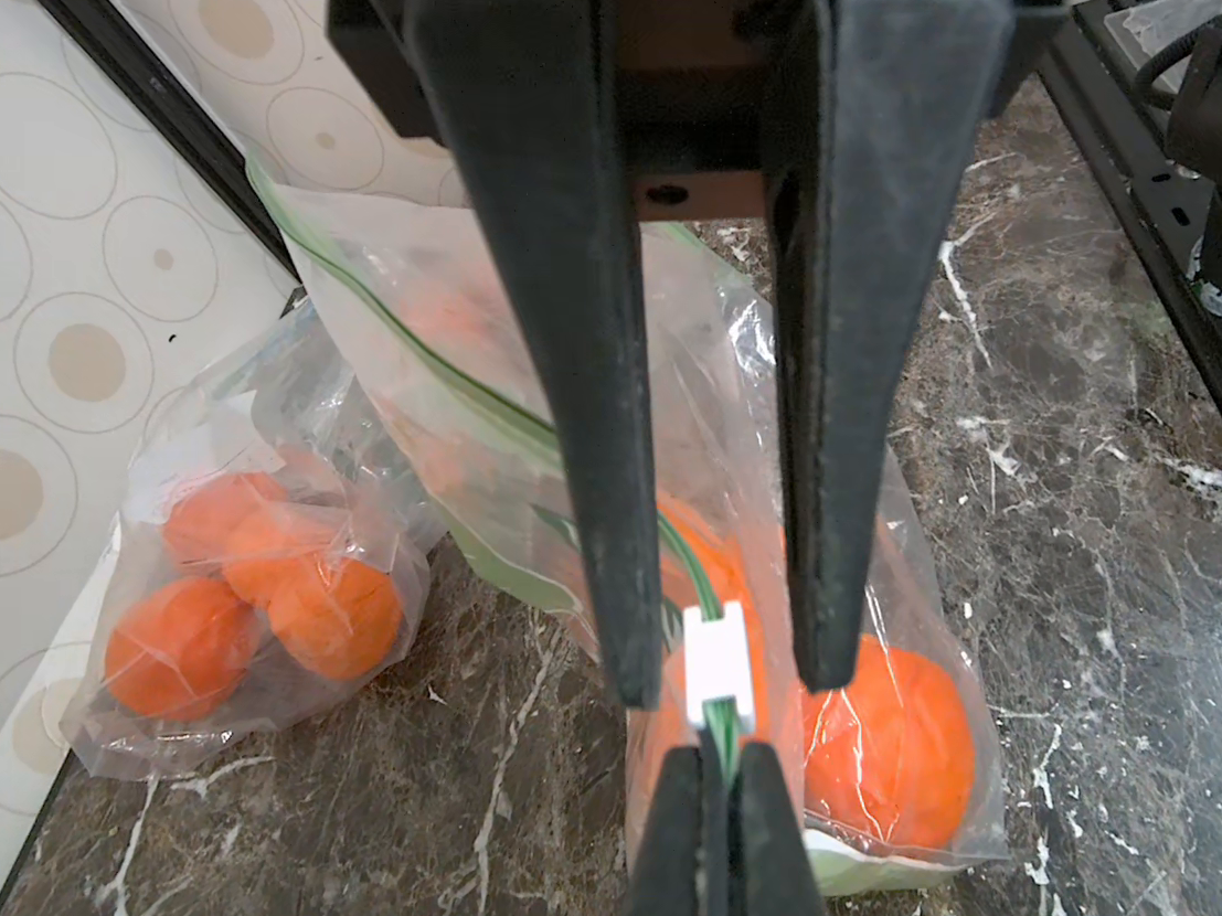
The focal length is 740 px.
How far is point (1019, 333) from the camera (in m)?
0.446
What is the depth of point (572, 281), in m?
0.082
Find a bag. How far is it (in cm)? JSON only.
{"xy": [275, 521], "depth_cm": 43.9}
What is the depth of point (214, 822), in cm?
41.7
